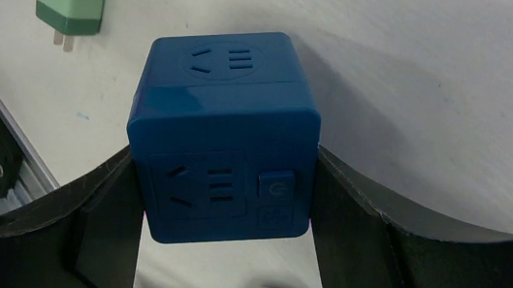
The blue cube socket at (x=225, y=124) — how wide is it in reality? 5.8 centimeters.
